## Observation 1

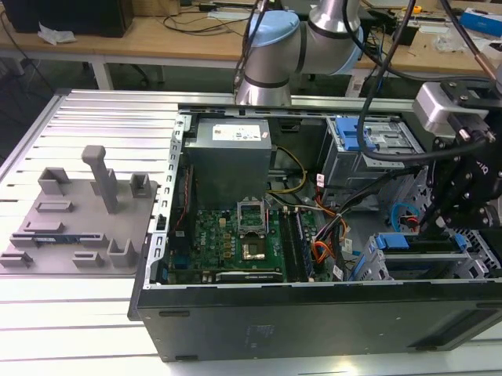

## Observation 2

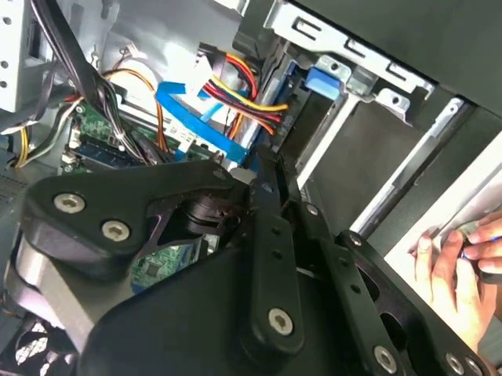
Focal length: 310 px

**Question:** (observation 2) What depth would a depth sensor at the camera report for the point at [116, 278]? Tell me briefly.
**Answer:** Maybe 6.8 cm.

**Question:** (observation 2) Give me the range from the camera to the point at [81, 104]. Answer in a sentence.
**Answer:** The depth is 29.9 cm.

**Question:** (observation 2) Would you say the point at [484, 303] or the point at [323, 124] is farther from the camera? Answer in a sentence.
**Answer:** The point at [484, 303] is deeper.

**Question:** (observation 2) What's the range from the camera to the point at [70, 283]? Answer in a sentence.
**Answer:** That's 6.3 cm.

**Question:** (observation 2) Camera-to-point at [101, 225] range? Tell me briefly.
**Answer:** Maybe 6.8 cm.

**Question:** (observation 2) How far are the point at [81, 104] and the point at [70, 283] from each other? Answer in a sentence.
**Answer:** I'd say 28.6 cm.

